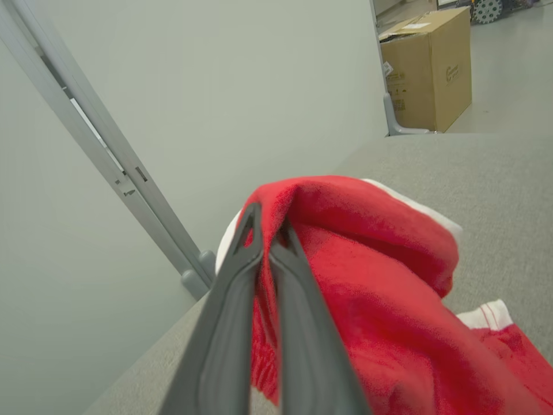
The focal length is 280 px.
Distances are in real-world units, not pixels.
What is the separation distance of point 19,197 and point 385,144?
23.69 inches

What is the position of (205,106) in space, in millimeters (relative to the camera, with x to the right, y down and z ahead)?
(-155, -221, 602)

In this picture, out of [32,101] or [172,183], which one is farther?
[172,183]

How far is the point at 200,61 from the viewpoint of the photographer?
0.577 meters

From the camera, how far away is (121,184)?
0.494 m

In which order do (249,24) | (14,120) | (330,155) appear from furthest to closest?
1. (330,155)
2. (249,24)
3. (14,120)

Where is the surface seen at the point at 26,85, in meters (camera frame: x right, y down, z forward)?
(-0.365, -0.178, 0.367)

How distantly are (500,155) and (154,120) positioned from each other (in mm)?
565

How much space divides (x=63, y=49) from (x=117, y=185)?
23.1 cm

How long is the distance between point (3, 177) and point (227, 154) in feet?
1.352

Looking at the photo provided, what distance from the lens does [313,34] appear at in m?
0.785

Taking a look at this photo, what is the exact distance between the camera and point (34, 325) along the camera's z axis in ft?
1.318

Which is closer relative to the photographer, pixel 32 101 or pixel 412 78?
pixel 32 101

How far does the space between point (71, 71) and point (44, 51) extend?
4.3 cm

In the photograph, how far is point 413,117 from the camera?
3.688 feet

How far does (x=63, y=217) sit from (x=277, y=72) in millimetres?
584

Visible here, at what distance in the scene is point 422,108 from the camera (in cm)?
108.3

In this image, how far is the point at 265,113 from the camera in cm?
71.6

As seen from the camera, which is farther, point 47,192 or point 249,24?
point 249,24

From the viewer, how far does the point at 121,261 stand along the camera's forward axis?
1.660 feet

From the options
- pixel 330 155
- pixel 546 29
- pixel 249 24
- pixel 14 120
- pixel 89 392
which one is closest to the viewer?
pixel 14 120

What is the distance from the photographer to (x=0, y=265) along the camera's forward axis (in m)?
0.364

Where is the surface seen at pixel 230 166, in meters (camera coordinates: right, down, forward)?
(-0.111, -0.099, 0.669)
